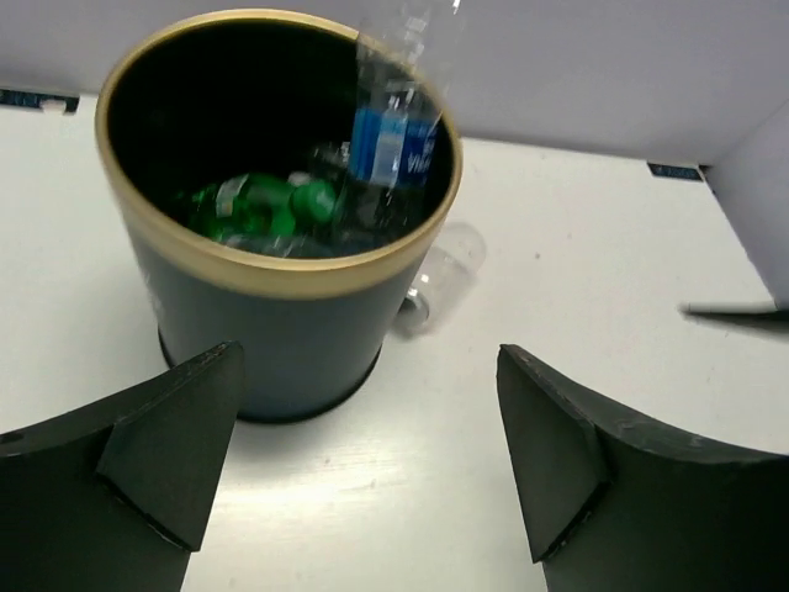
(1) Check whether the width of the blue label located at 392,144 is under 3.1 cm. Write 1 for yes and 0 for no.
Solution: 0
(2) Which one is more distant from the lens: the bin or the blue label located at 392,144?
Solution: The bin
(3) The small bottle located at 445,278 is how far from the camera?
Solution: Approx. 54.4 cm
